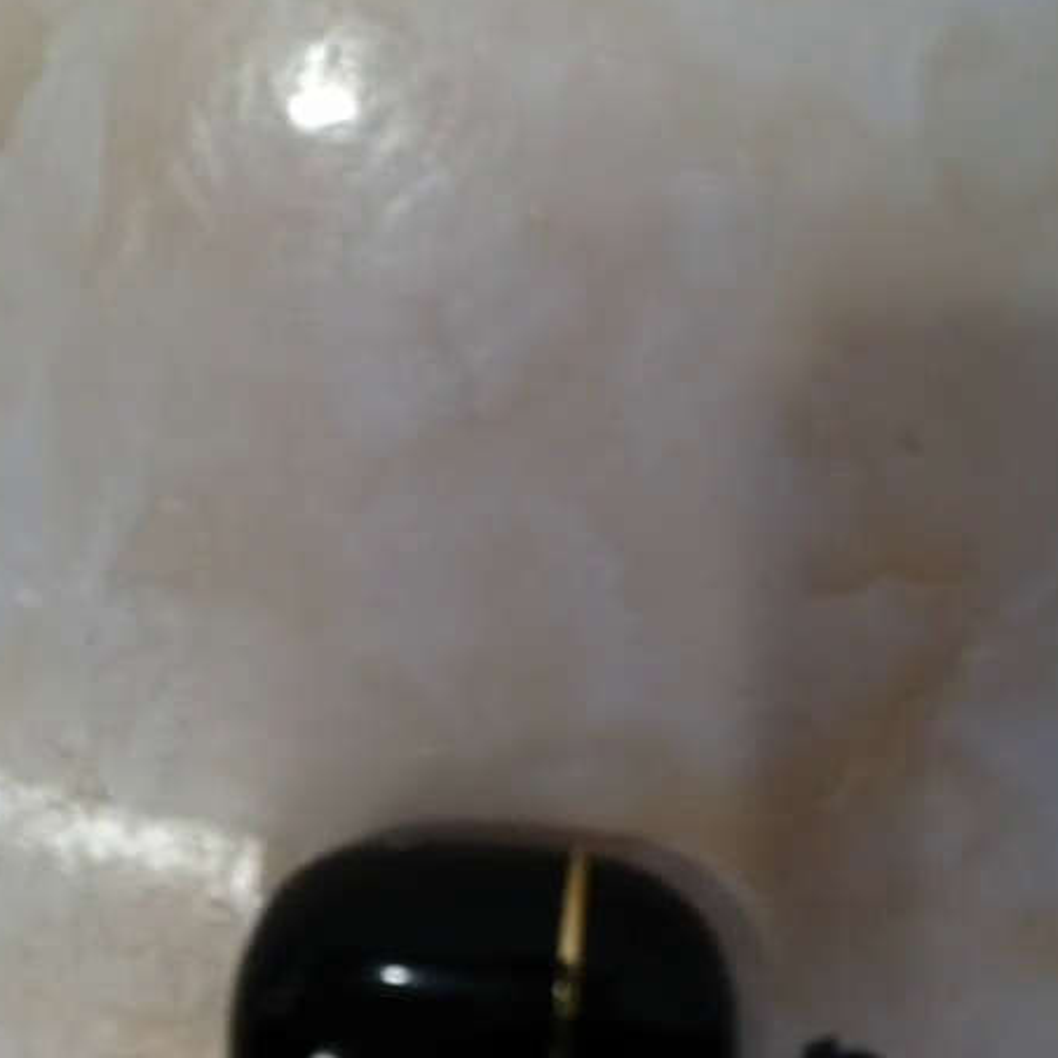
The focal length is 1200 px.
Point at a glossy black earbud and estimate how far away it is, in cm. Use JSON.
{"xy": [404, 946], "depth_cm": 9.6}
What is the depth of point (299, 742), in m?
0.109
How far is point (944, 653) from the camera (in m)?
0.100
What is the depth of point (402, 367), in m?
0.102
